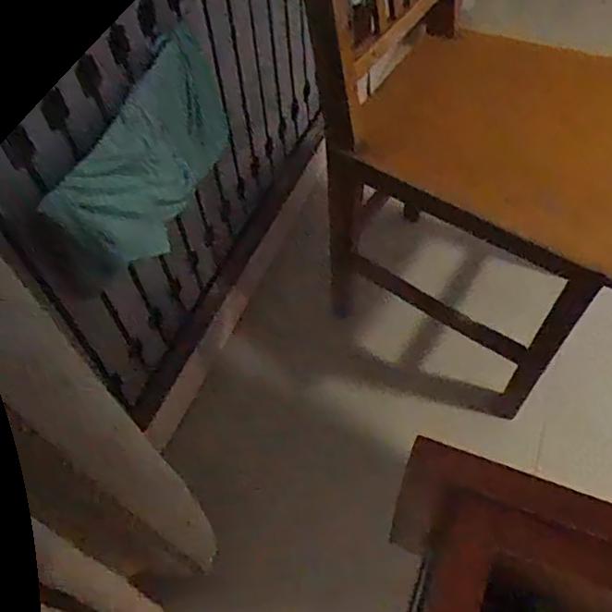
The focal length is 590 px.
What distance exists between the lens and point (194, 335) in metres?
1.032

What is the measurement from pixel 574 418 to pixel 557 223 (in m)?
0.288

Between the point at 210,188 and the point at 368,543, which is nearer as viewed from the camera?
the point at 210,188

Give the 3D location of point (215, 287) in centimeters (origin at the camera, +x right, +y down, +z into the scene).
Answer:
(-16.2, -3.4, 106.1)

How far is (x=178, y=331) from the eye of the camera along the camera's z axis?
989 millimetres

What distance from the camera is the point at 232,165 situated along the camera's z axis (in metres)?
0.997

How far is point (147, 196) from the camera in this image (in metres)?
0.722

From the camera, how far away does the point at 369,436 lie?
3.523 ft

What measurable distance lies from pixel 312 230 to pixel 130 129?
0.643m

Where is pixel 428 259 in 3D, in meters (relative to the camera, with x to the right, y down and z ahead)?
(0.238, -0.091, 1.149)

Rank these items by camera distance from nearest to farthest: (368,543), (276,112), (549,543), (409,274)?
1. (549,543)
2. (368,543)
3. (409,274)
4. (276,112)

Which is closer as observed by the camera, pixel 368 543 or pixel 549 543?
pixel 549 543

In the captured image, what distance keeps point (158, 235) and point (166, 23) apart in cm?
25.4

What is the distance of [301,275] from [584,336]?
0.644 metres

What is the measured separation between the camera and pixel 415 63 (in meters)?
0.886

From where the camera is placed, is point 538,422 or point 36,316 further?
point 538,422

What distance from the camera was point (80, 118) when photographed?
2.069 ft

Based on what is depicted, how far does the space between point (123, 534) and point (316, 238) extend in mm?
700

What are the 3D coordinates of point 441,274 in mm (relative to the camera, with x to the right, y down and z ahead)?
(267, -63, 1165)

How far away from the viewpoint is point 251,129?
126.2 cm

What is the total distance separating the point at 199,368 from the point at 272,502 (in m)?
0.271

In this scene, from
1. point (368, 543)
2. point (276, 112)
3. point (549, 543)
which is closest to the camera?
point (549, 543)

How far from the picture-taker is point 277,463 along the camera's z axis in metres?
1.064
